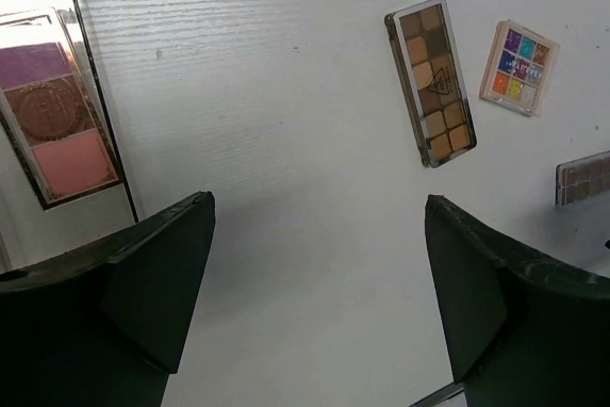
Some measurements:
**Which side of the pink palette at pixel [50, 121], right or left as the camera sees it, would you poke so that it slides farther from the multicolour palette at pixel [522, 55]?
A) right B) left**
A

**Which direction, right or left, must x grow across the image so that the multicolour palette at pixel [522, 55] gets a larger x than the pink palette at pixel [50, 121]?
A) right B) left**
A

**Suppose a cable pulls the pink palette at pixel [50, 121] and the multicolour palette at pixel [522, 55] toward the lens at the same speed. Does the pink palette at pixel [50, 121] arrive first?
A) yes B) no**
A

